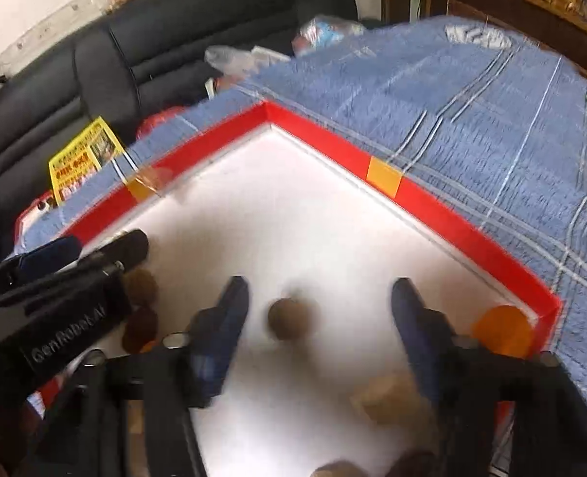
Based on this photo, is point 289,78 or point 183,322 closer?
point 183,322

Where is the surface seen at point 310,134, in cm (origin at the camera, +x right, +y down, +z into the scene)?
(1.2, -7.8, 21.5)

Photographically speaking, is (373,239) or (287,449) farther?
(373,239)

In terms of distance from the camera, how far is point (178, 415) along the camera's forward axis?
0.05 meters

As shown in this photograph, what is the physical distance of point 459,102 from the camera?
246 millimetres

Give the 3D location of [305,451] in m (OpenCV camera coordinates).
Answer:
(0.003, 0.103, 0.117)

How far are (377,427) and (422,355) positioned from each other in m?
0.07

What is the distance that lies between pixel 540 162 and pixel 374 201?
168 mm

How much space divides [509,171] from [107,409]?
0.875ft

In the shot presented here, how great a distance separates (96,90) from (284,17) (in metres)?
0.71

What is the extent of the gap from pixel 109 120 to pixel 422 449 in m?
1.08

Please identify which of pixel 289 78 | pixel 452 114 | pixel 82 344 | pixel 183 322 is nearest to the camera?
pixel 82 344

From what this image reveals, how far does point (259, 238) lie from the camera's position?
18.8 centimetres

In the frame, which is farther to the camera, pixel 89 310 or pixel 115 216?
pixel 115 216

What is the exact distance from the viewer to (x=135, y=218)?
21.2 cm

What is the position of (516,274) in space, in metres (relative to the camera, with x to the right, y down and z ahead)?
(0.120, 0.023, 0.128)

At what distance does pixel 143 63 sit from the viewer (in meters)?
0.77

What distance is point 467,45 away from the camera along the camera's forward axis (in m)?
0.32

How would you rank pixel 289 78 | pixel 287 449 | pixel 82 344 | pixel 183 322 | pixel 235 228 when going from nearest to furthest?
pixel 82 344 < pixel 287 449 < pixel 183 322 < pixel 235 228 < pixel 289 78

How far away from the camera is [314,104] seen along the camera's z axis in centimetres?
26.1

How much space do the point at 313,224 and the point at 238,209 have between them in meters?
0.05

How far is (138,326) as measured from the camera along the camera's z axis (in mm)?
148

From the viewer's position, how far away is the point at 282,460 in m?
0.12
